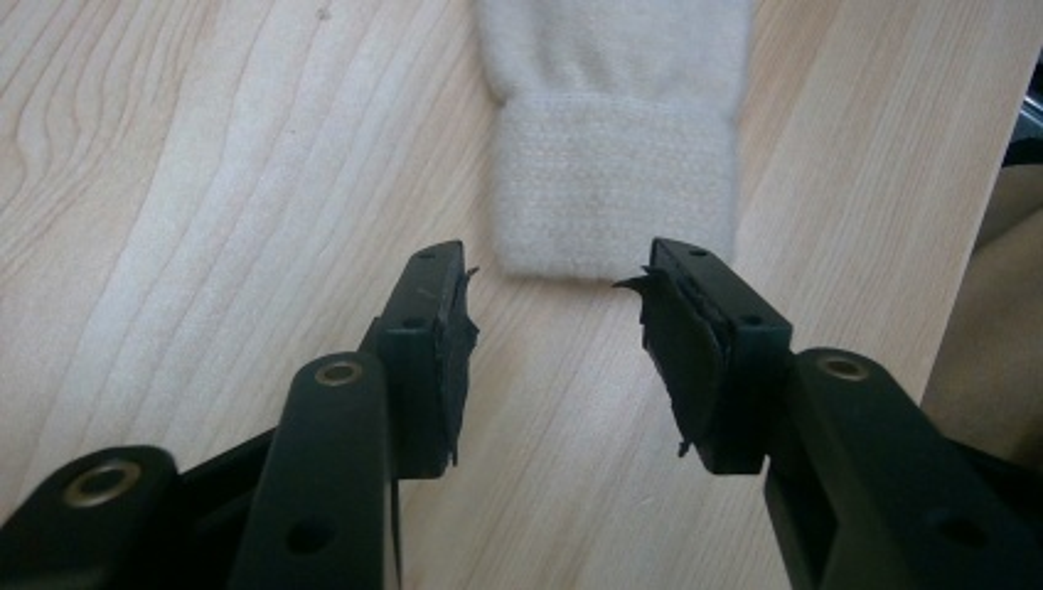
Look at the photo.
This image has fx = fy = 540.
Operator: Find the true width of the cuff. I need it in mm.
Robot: Approximately 74 millimetres.
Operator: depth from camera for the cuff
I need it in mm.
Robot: Approximately 154 millimetres.
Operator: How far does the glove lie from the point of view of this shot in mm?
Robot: Approximately 157 millimetres.
